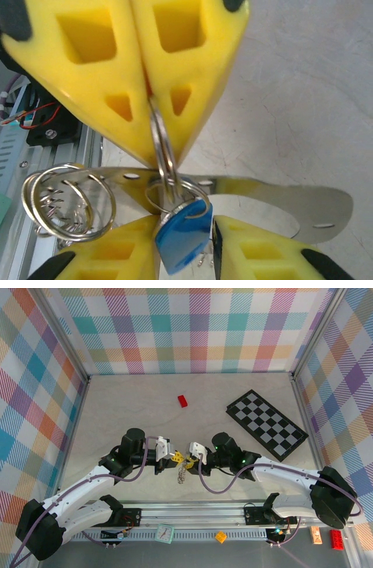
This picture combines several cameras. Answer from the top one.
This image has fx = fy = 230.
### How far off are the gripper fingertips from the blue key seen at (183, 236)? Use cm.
approx. 0.8 cm

